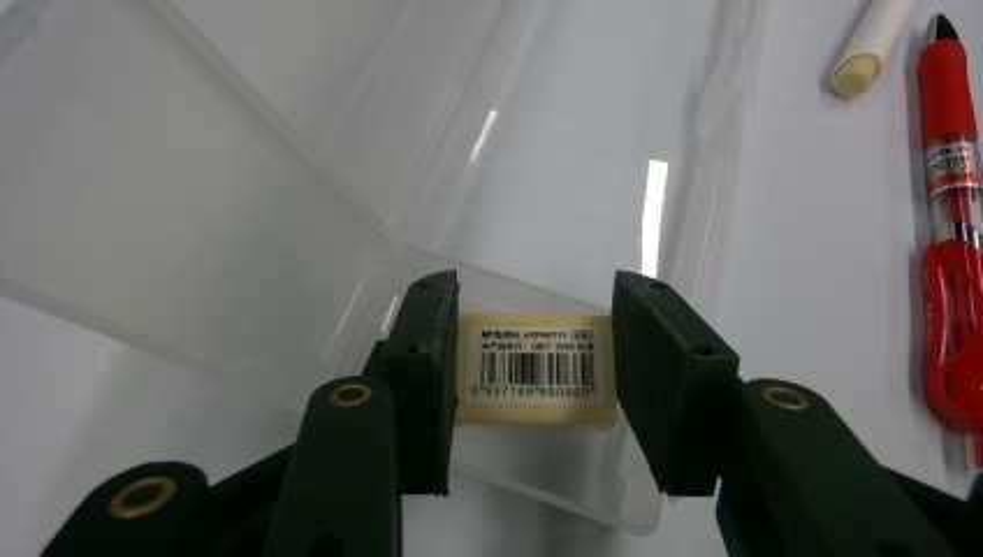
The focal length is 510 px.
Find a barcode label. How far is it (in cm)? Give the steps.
Position in the image: (534, 358)
Edge pixels: (536, 420), (538, 316)
Size in the image = √((538 − 536)² + (420 − 316)²) = 104 px
Physical size ≈ 1.8 cm
Depth = focal length × physical size ÷ size in the image = 510 × 1.8 ÷ 104 = 8.8 cm
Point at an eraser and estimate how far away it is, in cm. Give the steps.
Position in the image: (872, 42)
Edge pixels: (855, 35), (889, 54)
Size in the image = √((889 − 855)² + (54 − 35)²) = 39 px
Physical size ≈ 1.2 cm
Depth = focal length × physical size ÷ size in the image = 510 × 1.2 ÷ 39 = 15.7 cm
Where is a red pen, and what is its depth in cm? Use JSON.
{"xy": [954, 258], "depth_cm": 13.2}
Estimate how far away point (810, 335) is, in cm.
13.3
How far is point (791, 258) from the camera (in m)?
0.14
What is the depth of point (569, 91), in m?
0.16
